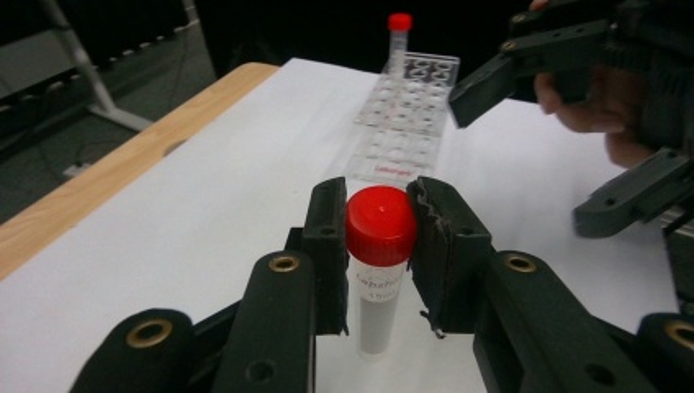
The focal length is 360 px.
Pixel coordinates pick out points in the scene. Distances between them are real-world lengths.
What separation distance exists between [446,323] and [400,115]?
281 millimetres

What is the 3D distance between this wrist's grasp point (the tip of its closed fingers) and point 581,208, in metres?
0.084

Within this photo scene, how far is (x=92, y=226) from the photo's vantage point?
33.7cm

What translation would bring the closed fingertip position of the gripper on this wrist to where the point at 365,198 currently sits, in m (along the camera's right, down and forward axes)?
(-0.005, -0.007, -0.024)

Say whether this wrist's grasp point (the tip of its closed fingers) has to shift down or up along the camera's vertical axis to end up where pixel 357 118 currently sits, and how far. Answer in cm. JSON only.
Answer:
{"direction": "up", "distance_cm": 8.0}

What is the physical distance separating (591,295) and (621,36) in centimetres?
19.4

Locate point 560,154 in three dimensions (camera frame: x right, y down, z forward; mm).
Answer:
(239, -47, 396)

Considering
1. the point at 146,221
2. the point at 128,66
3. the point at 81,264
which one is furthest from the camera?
the point at 128,66

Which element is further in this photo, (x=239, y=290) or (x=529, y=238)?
(x=529, y=238)

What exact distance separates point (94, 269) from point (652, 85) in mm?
401

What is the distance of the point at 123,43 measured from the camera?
200.9cm

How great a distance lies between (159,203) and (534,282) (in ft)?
1.206

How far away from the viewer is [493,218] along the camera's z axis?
334 millimetres

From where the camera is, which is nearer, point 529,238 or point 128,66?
point 529,238

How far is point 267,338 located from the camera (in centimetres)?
5.3

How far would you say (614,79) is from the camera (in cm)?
19.2

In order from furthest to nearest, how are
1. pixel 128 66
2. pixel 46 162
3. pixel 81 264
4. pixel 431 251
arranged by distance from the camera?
pixel 128 66
pixel 46 162
pixel 81 264
pixel 431 251

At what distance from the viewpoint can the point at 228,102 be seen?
533 mm

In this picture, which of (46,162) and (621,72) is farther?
(46,162)

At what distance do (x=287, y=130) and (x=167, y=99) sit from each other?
1.566 m

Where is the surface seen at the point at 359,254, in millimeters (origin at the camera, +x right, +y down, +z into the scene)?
(3, 14, 88)

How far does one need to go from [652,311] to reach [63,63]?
75.04 inches

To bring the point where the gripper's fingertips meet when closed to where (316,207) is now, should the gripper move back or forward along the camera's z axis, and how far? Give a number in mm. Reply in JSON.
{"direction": "back", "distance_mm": 28}

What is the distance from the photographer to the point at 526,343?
0.178 ft

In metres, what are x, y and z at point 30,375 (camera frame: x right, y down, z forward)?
(-0.217, 0.122, 0.243)

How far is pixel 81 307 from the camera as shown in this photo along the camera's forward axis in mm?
278

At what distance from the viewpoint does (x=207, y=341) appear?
65mm
